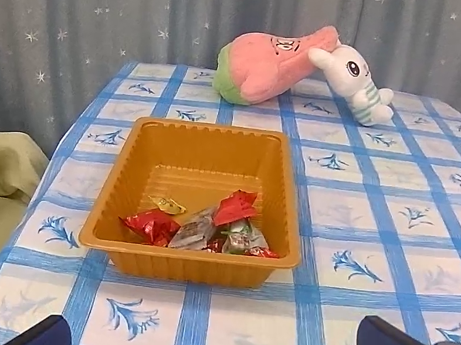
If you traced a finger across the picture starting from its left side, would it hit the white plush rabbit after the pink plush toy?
Yes

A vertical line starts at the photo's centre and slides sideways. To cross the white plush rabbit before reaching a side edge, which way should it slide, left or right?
Right

